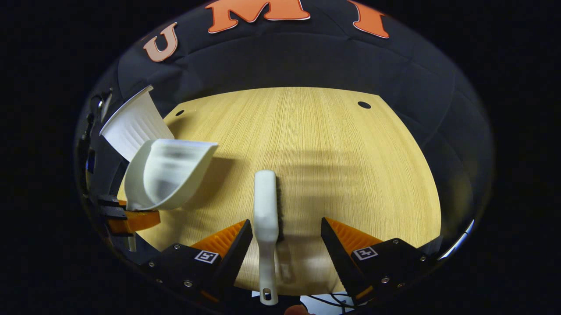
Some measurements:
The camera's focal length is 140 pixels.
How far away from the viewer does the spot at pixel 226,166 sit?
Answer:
32.1 cm
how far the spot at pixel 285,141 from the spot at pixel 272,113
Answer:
14.8 cm
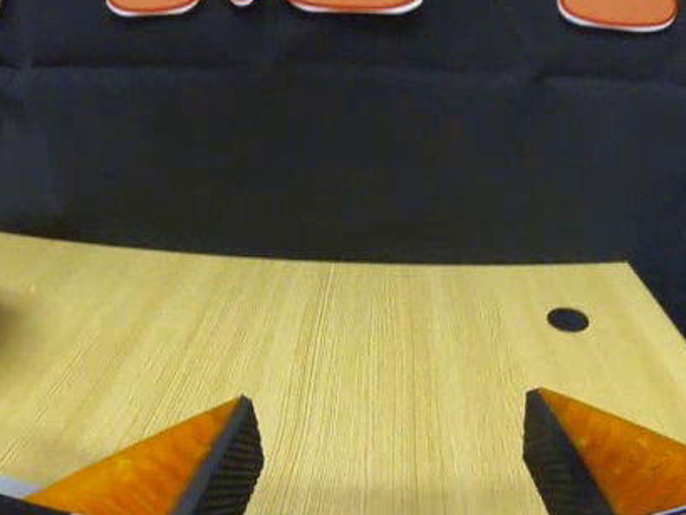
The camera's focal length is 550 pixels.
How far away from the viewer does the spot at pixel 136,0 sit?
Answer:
45.3 cm
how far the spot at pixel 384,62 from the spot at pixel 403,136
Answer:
9.6 cm
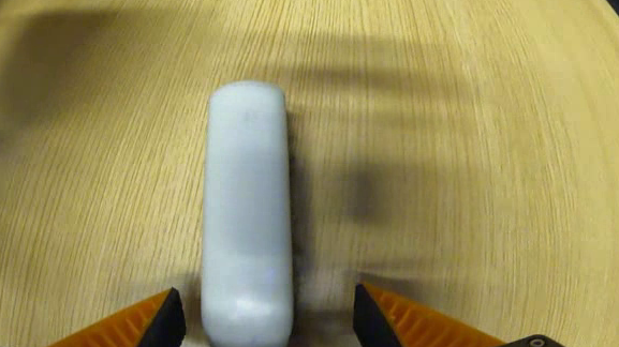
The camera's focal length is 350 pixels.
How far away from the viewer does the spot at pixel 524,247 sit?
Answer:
18.6 cm
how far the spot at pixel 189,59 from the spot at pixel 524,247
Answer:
26.8 cm
